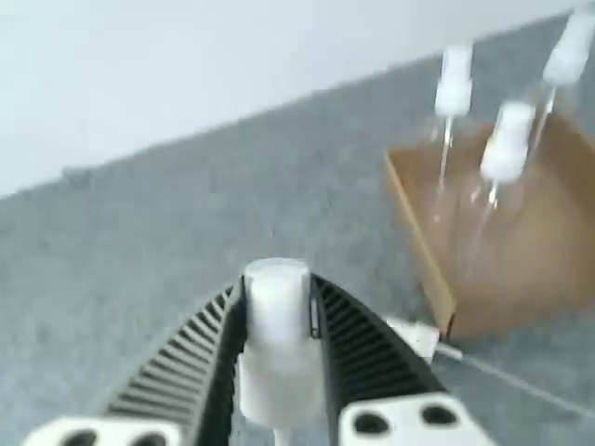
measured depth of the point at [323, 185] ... 48 cm.
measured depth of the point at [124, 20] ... 48 cm.
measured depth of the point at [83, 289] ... 45 cm.
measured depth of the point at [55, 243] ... 49 cm.
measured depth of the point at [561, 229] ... 39 cm.
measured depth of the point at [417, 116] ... 51 cm.
